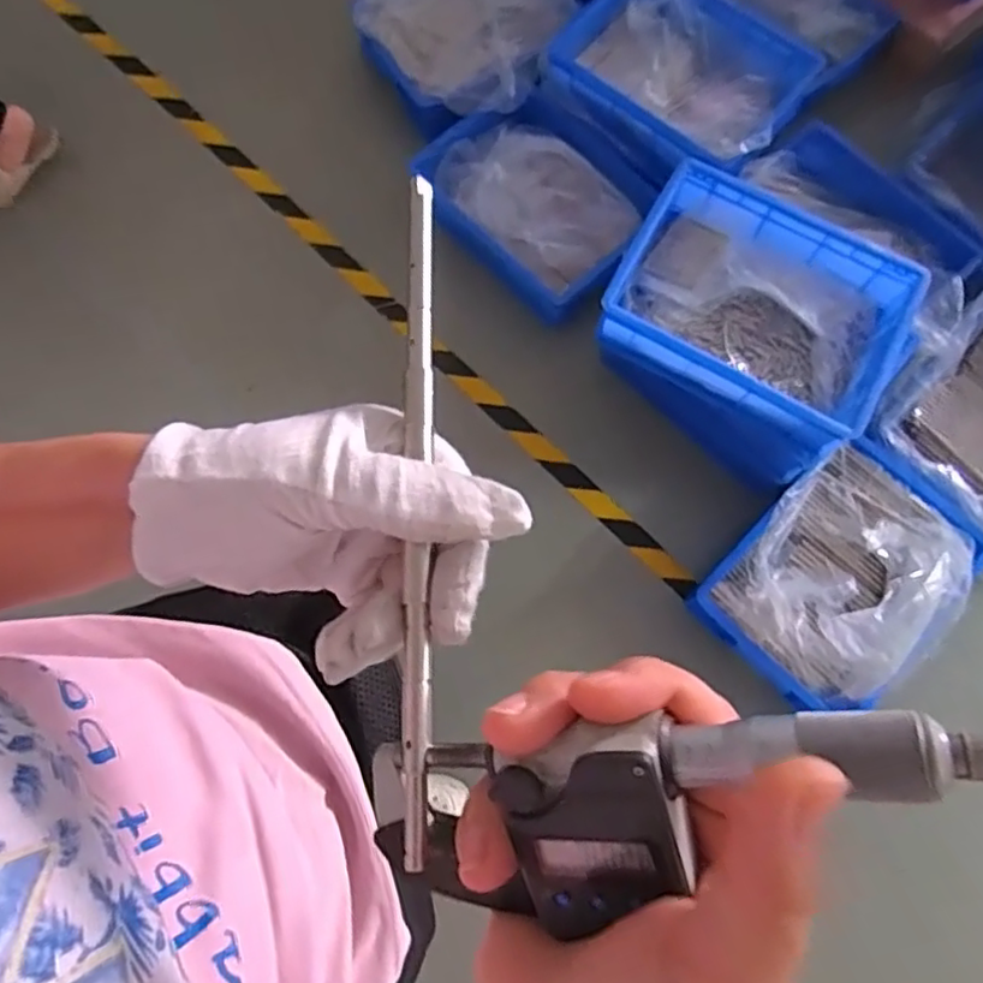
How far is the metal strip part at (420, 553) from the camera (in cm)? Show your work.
Edge pixels: (424, 176), (415, 872)
True size ≈ 21.2 cm
Size in the image = sqrt((424 - 415)^2 + (872 - 176)^2) = 696 px
Focal length ≈ 740 px
Distance = focal length * true size / size in the image = 740 * 21.2 / 696 = 22.5 cm
